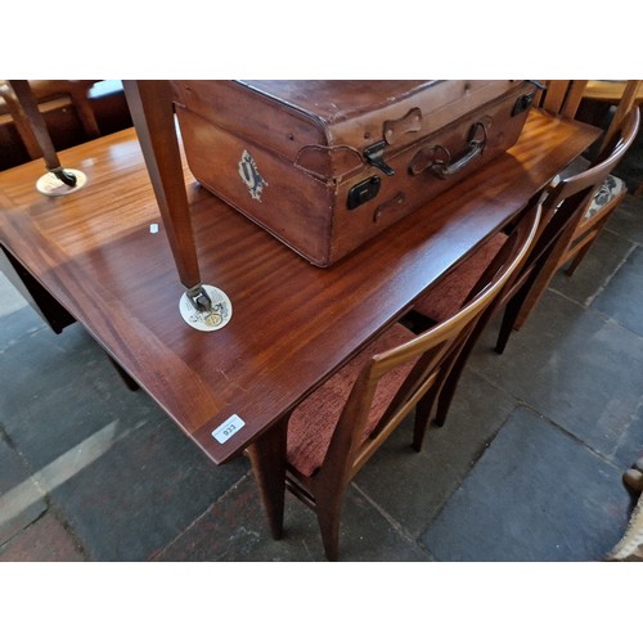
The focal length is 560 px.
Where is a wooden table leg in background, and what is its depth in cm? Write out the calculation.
Location: (167, 175)
Endpoints: (144, 82), (198, 306)
Apparent size = sqrt((198 - 144)**2 + (306 - 82)**2) = 230 px
Real size ~ 29.3 cm
Distance = focal length * real size / apparent size = 560 * 29.3 / 230 = 71.3 cm
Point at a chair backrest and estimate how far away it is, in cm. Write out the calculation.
Location: (422, 359)
Endpoints: (324, 467), (538, 205)
Apparent size = sqrt((538 - 324)**2 + (467 - 205)**2) = 338 px
Real size ~ 51.7 cm
Distance = focal length * real size / apparent size = 560 * 51.7 / 338 = 85.7 cm
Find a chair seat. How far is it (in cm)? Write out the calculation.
Location: (333, 401)
Endpoints: (288, 463), (410, 331)
Apparent size = sqrt((410 - 288)**2 + (463 - 331)**2) = 180 px
Real size ~ 33.7 cm
Distance = focal length * real size / apparent size = 560 * 33.7 / 180 = 104.8 cm
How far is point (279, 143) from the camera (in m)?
0.853
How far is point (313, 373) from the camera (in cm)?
80.3
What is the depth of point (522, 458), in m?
1.445
